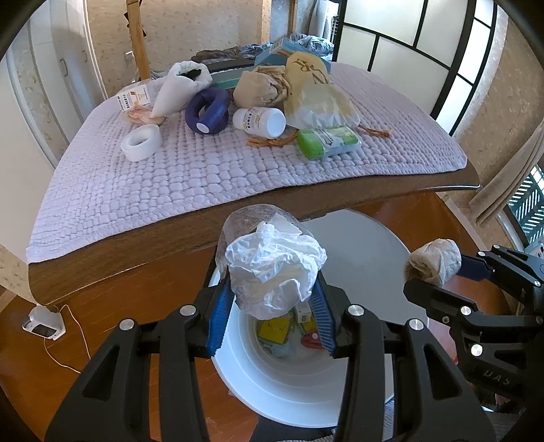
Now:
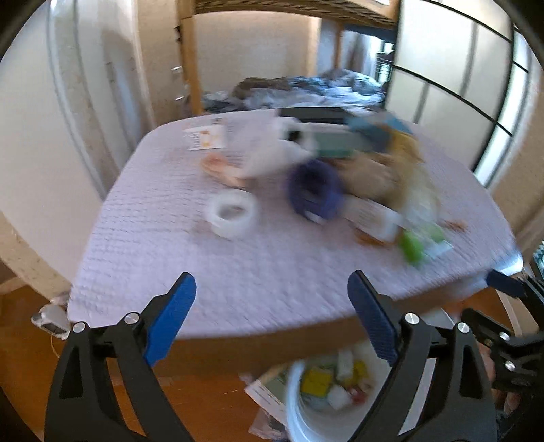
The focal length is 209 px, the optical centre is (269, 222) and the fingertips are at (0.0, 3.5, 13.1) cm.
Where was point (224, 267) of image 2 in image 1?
[129, 181]
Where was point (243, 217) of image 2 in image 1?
[145, 141]
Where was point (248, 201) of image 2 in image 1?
[152, 129]
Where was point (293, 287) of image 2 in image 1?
[178, 184]
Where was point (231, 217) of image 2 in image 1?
[141, 146]
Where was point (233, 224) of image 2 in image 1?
[137, 147]
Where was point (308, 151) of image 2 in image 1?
[201, 82]
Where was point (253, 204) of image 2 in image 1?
[154, 131]
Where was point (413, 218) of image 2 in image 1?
[311, 120]
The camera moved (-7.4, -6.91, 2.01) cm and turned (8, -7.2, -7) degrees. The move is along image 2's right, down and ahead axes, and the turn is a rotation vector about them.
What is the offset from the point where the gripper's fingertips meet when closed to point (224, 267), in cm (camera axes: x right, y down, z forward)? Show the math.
Same point in image 1: (129, 181)
Lens distortion: too large to triangulate
Depth: about 17.4 cm
Right of the camera: about -3.9 cm
Down from the camera: about 3.9 cm
Offset = (right, down, depth) - fingertips = (-3.9, 3.9, 17.4) - (0.0, 3.5, 13.1) = (-3.9, 0.4, 4.3) cm
Would closing now pinch that exact spot? no
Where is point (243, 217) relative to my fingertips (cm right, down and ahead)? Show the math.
Same point in image 1: (145, 141)
Lens distortion: too large to triangulate
Depth: about 19.5 cm
Right of the camera = (x - centre x) * depth / focal length = (243 - 269) * 19.5 / 209 = -2.4 cm
Down from the camera = (y - centre y) * depth / focal length = (217 - 222) * 19.5 / 209 = -0.5 cm
Offset = (right, down, depth) - fingertips = (-2.4, -0.5, 19.5) - (0.0, 3.5, 13.1) = (-2.4, -4.0, 6.4) cm
Would closing now pinch that exact spot? no
